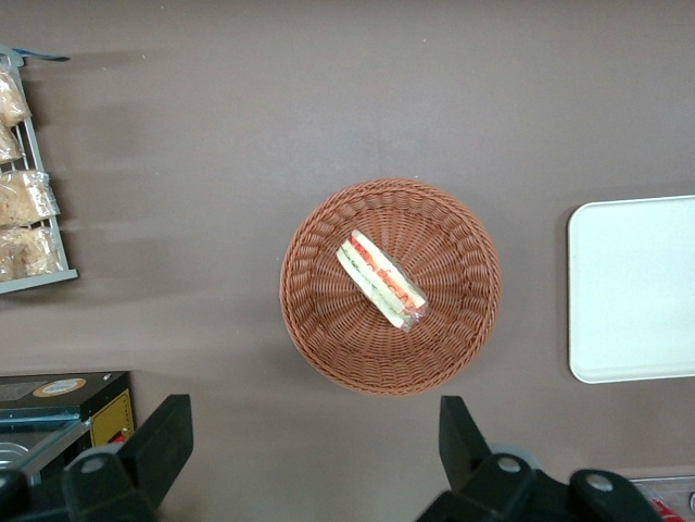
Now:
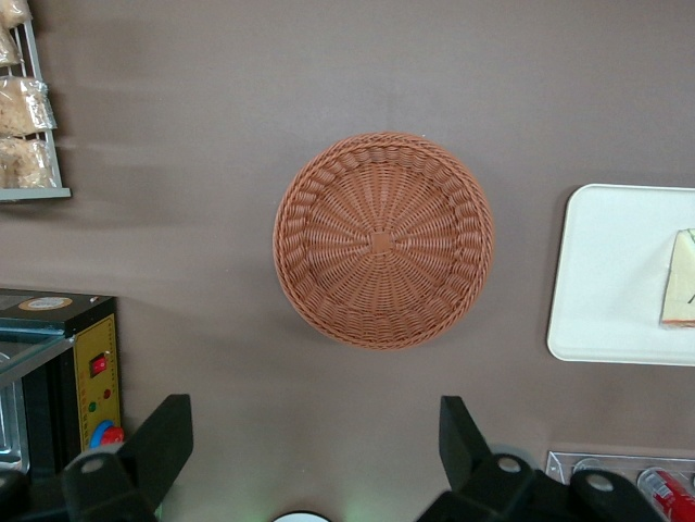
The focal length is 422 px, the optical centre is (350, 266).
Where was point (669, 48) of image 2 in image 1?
[642, 67]
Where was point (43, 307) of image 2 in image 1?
[58, 391]
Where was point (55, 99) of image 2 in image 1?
[57, 186]
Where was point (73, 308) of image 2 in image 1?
[87, 389]
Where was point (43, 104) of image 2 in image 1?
[46, 193]
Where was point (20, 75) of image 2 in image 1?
[22, 168]
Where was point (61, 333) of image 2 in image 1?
[77, 417]
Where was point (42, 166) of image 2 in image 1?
[48, 252]
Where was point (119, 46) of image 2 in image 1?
[114, 129]
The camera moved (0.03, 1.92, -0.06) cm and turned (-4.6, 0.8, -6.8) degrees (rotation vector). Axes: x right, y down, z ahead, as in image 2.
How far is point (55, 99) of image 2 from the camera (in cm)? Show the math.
Same point in image 1: (57, 186)
Lens distortion: small
Corrected for the turn = (57, 186) rotated by (4.6, -0.8, 6.8) degrees = (56, 113)
Disparity in y = 113 - 99 = 14 px
Pixels from centre = 113 - 266 = -153 px
Depth = (focal length × move down - pixels from centre × move ahead) / disparity = (422 × 1.92 - (-153) × (-0.06)) / 14 = (810.24 - 9.18) / 14 = 801.06 / 14 = 57.2 cm
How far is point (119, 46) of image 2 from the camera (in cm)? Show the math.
Same point in image 1: (114, 129)
Lens distortion: small
Corrected for the turn = (114, 129) rotated by (4.6, -0.8, 6.8) degrees = (119, 60)
Disparity in y = 60 - 46 = 14 px
Pixels from centre = 60 - 266 = -206 px
Depth = (focal length × move down - pixels from centre × move ahead) / disparity = (422 × 1.92 - (-206) × (-0.06)) / 14 = (810.24 - 12.36) / 14 = 797.88 / 14 = 57.0 cm
